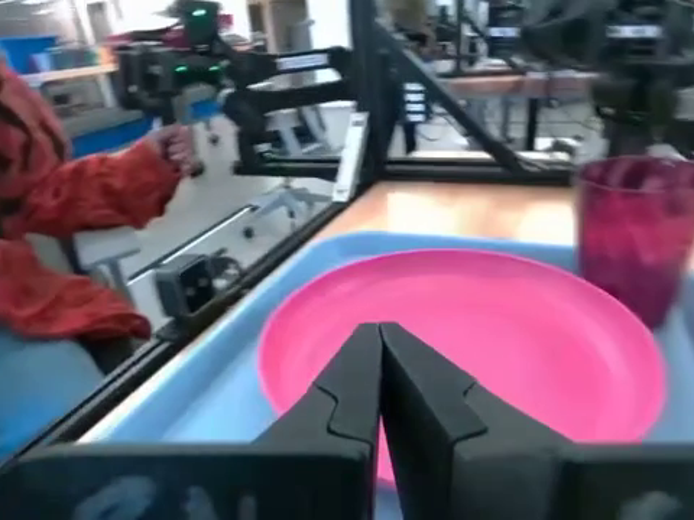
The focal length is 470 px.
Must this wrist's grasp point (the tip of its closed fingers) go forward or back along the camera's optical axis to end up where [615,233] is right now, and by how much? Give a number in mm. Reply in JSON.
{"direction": "forward", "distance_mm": 222}

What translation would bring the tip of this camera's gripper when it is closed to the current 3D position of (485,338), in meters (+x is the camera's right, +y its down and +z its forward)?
(0.096, 0.041, 0.248)

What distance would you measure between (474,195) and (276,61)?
1.509 ft

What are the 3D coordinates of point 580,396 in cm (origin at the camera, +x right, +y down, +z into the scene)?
(14.6, 8.5, 29.4)

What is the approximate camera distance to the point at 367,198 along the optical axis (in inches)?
27.56

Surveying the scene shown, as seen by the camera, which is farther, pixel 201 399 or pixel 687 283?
pixel 687 283

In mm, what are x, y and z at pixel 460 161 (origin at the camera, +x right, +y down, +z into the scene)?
(178, -156, 740)

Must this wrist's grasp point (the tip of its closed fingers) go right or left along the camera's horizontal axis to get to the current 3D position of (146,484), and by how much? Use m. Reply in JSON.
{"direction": "left", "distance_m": 0.023}

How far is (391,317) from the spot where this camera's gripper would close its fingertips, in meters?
0.285

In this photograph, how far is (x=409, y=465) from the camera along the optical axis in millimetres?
79

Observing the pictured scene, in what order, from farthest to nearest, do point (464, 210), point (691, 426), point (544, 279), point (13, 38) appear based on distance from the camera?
point (13, 38) → point (464, 210) → point (544, 279) → point (691, 426)

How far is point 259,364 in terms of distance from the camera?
11.61 inches

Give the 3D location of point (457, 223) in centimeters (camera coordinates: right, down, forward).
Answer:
(13.6, -4.5, 57.9)

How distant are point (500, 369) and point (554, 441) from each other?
0.287 meters

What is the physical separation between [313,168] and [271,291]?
42.3 centimetres

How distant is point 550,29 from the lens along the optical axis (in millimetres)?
459

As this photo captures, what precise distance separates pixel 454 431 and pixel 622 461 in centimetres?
2.8

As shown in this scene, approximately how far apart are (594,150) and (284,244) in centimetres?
43.8

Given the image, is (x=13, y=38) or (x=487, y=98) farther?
(x=13, y=38)

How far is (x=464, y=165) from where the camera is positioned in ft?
2.398

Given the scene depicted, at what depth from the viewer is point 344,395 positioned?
2.69 inches

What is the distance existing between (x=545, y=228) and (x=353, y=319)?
286mm

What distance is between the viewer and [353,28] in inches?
26.57

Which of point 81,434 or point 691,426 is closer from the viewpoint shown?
point 691,426

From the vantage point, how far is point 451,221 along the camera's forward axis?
586mm

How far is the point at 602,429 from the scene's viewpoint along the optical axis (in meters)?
0.267

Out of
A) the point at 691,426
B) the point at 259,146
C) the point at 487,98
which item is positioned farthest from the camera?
the point at 487,98
